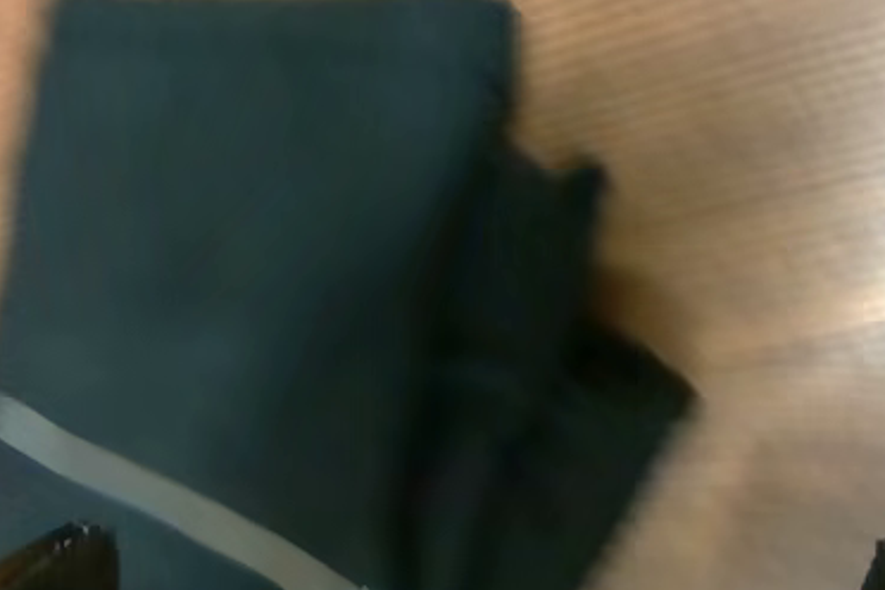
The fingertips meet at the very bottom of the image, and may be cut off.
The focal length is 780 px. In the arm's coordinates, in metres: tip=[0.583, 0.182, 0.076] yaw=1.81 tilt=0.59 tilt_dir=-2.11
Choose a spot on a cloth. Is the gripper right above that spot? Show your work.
Cloth: pixel (289, 319)
Spot straight below the gripper: (623, 448)
Offset right in the image ≈ -0.060 m
Offset up in the image ≈ 0.025 m
Image right, in the arm's axes = (cos(yaw), sin(yaw)) = (cos(1.81), sin(1.81)) = (-0.237, 0.972)
Image up, in the arm's axes = (-sin(yaw), cos(yaw)) = (-0.972, -0.237)
Move = offset right × image right + offset up × image up = -0.060 × (-0.237, 0.972) + 0.025 × (-0.972, -0.237) = (-0.010, -0.064) m
Target = tip + move = (0.583, 0.182) + (-0.010, -0.064) = (0.573, 0.118) m
Distance to move = √((-0.010)² + (-0.064)²) = 0.065 m
Lined up (within 0.02 m)? 0.065 ≥ 0.02, so no
